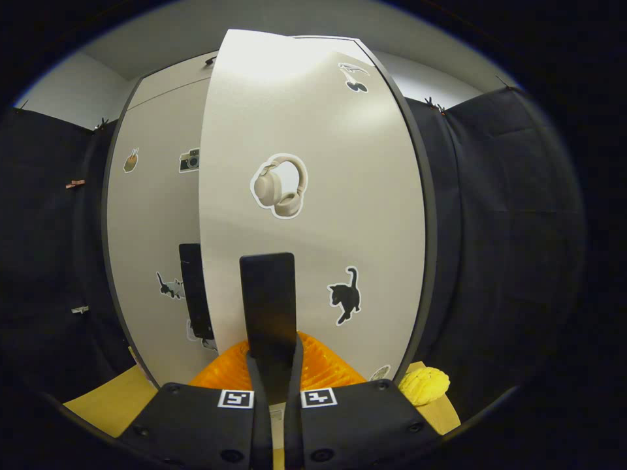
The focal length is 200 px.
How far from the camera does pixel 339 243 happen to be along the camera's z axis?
14.2 cm

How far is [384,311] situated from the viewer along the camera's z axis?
0.164 metres

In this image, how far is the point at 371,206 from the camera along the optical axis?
0.496ft

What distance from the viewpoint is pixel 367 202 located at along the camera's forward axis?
150 millimetres

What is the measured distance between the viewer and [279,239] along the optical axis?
12.5 centimetres

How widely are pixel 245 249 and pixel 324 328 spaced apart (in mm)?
94

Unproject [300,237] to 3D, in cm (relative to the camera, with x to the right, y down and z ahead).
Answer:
(-0.9, 0.2, 13.1)

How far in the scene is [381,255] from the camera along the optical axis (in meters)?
0.157

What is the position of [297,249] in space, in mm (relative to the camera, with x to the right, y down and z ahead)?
(-10, 11, 130)

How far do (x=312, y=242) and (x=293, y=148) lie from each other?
7.7cm

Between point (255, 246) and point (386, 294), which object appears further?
point (386, 294)

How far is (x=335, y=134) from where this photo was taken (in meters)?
0.139

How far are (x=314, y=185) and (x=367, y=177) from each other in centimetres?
4.8

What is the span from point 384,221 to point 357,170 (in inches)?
2.00

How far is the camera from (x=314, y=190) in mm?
133
